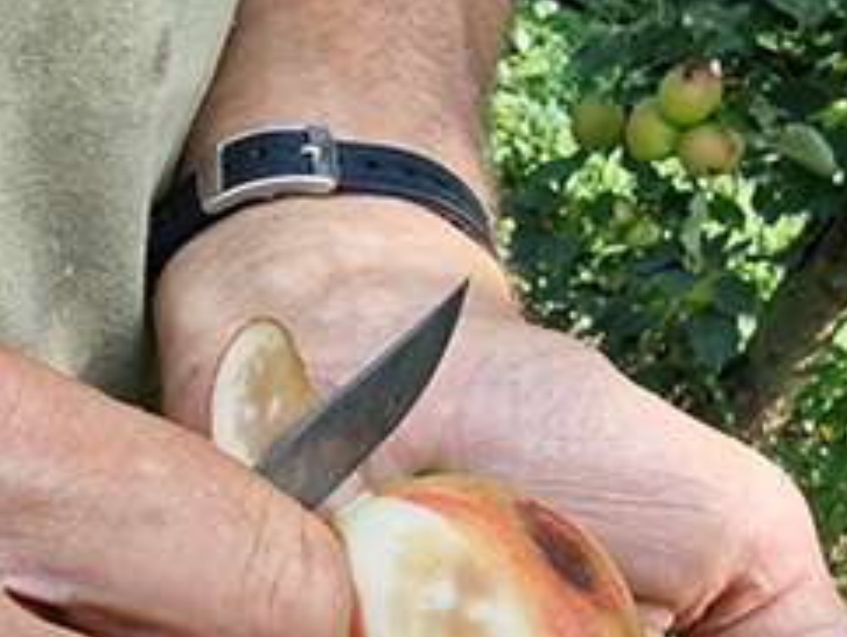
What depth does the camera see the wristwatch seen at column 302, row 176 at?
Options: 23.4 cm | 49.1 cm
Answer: 49.1 cm
